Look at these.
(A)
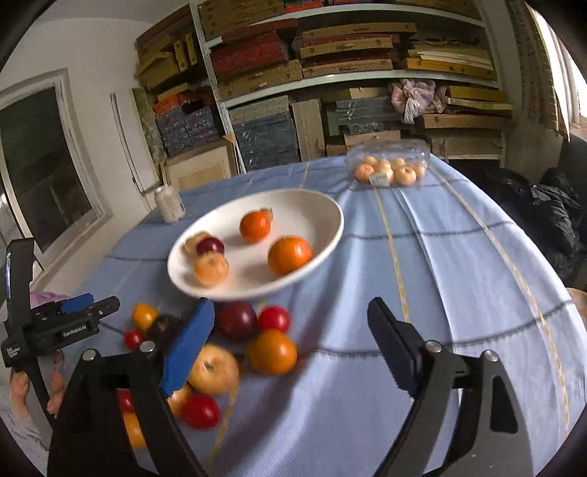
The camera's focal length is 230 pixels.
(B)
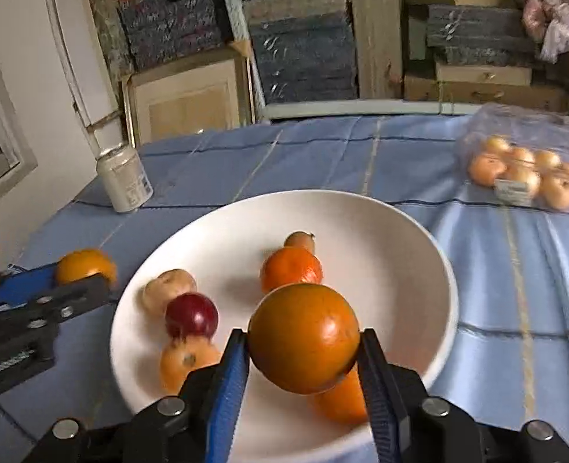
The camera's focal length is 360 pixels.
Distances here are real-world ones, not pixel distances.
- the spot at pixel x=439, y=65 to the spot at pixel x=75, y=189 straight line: 155.0cm.
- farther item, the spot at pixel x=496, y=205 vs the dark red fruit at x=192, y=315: The spot at pixel x=496, y=205.
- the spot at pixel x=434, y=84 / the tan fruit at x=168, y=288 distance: 120.5cm.
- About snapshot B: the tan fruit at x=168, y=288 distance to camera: 27.5cm.
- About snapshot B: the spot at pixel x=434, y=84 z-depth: 112.7cm.
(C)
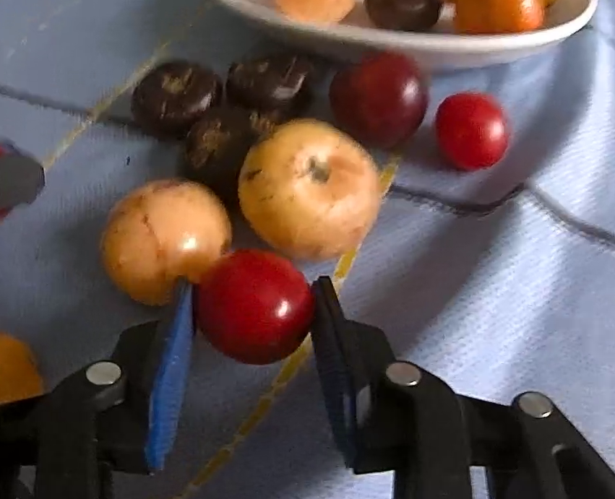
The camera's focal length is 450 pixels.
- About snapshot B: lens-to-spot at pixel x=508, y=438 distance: 6.1cm.
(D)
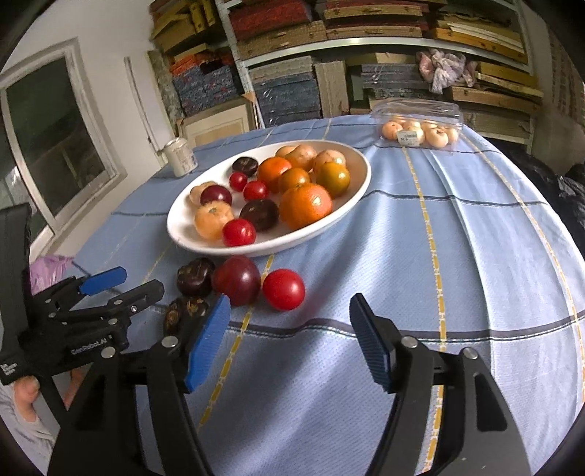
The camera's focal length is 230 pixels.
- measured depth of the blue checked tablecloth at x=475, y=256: 15.2cm.
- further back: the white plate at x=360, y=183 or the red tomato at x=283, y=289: The white plate.
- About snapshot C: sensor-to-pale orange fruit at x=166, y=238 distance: 13.1cm.
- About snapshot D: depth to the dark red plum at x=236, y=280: 16.3cm.
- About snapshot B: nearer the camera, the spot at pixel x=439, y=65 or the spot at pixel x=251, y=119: The spot at pixel x=439, y=65.
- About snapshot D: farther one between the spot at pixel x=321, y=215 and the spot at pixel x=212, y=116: The spot at pixel x=212, y=116.
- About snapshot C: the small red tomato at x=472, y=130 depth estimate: 16.0cm.
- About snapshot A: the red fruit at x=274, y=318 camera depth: 19.6cm.
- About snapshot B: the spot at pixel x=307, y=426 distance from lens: 19.0cm.
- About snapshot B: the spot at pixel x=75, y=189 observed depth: 138.8cm.
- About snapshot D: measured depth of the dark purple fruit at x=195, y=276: 19.0cm.
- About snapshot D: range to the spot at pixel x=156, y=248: 28.4cm.
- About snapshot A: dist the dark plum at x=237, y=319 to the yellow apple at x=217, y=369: 5.2cm.
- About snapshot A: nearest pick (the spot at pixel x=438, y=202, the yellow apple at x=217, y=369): The yellow apple at x=217, y=369.
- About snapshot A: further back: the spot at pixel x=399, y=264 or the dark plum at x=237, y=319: The spot at pixel x=399, y=264.
